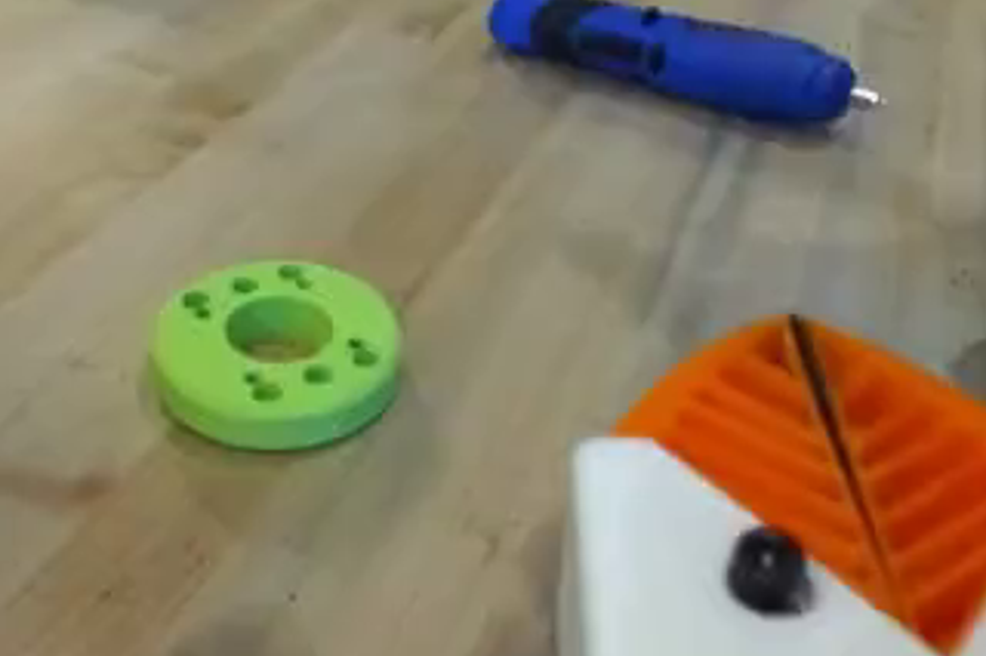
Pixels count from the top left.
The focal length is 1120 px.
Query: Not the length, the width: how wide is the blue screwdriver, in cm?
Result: around 4.6 centimeters
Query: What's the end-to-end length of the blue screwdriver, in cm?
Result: around 22.7 centimeters
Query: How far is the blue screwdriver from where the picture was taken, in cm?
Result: around 61.2 centimeters
